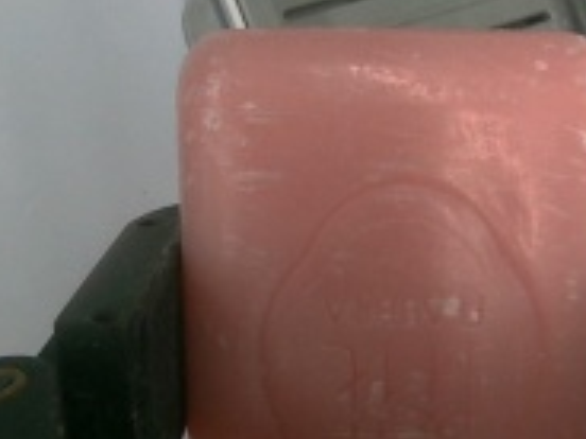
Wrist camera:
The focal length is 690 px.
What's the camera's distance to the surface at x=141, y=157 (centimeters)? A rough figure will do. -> 19 cm
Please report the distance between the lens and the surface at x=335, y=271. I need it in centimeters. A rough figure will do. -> 7 cm
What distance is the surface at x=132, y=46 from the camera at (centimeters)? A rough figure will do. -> 19 cm
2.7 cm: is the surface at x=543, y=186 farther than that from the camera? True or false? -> true
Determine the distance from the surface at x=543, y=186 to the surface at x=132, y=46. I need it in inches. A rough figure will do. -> 6 in
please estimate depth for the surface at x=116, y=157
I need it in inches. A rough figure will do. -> 7 in
